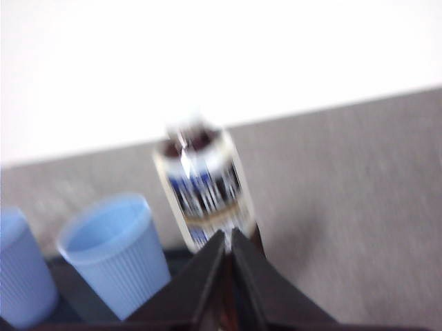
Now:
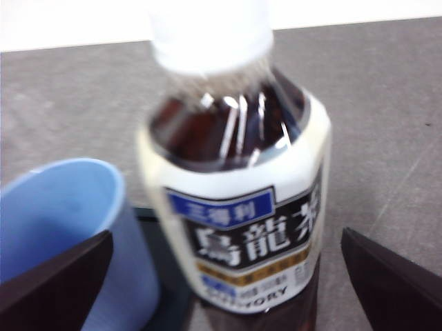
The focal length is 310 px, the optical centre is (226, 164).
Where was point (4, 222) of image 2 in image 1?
[78, 235]
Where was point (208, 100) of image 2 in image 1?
[181, 139]
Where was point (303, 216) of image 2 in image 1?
[224, 183]
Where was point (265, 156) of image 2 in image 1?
[202, 155]
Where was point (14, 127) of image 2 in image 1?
[66, 205]
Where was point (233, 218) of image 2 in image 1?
[192, 180]
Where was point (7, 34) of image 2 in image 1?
[58, 142]
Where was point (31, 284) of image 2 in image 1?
on the gripper
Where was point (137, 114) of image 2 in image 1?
[157, 186]
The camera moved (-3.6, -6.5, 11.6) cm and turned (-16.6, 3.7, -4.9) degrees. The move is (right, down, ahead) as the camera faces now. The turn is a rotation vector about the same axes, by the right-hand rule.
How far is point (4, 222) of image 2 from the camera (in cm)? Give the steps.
Same point in image 1: (78, 235)
Lens distortion: small
With the camera's turn undone = (78, 235) rotated by (16.6, -3.7, 4.9) degrees = (54, 131)
Parallax in y = 131 − 222 = -91 px
Pixels from centre = 131 − 164 = -33 px
Depth = (focal length × move down − pixels from centre × move ahead) ÷ parallax = (310 × (-6.5) − (-33) × 11.6) ÷ (-91) = (-2015 − (-382.8)) ÷ (-91) = -1632.2 ÷ (-91) = 17.9 cm
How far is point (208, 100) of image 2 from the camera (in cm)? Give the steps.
Same point in image 1: (181, 139)
Lens distortion: small
With the camera's turn undone = (181, 139) rotated by (16.6, -3.7, 4.9) degrees = (163, 38)
Parallax in y = 38 − 100 = -62 px
Pixels from centre = 38 − 164 = -126 px
Depth = (focal length × move down − pixels from centre × move ahead) ÷ parallax = (310 × (-6.5) − (-126) × 11.6) ÷ (-62) = (-2015 − (-1461.6)) ÷ (-62) = -553.4 ÷ (-62) = 8.9 cm
